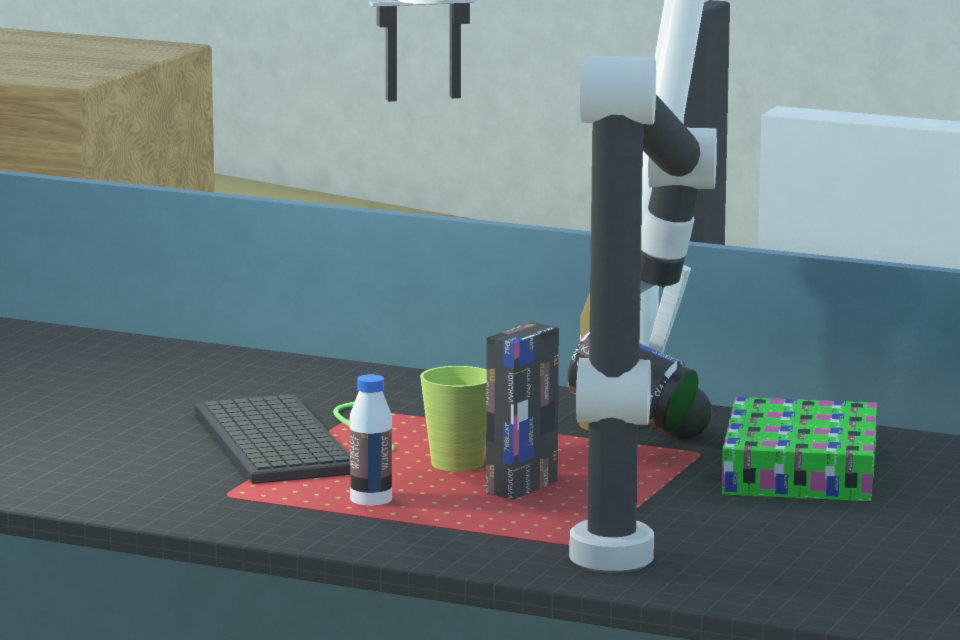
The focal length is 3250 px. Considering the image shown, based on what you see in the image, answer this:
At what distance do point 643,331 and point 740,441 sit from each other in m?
0.329

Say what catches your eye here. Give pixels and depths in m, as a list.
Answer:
- bottle [370, 444]: 3.690 m
- box [522, 410]: 3.715 m

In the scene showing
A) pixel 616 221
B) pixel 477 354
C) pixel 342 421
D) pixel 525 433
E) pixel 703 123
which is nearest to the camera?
pixel 616 221

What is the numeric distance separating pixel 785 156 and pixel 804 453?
1442 millimetres

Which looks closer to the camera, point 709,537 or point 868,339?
point 709,537

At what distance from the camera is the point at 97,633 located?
4.803m

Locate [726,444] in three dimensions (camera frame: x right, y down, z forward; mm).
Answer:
(285, 144, 3754)

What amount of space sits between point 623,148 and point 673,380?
0.491 meters

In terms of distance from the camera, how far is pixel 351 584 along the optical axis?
138.87 inches

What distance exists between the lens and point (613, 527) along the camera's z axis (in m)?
3.496

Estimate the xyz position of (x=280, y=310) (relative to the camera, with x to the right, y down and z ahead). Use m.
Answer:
(-0.279, -0.013, 4.545)

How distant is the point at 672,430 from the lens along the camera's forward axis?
12.636 ft

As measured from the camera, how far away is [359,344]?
14.786 ft

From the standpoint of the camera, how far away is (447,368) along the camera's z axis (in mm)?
3871

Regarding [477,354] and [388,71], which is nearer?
[388,71]

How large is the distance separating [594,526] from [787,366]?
2.678 feet

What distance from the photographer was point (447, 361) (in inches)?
175.48

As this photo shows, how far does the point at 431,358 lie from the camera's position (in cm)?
446.6
